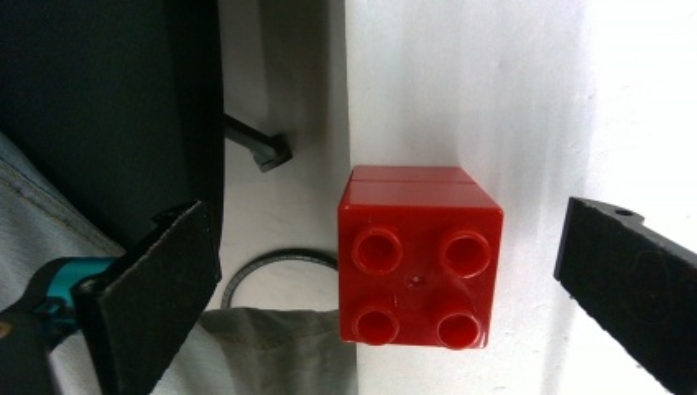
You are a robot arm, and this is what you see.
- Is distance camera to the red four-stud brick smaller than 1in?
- no
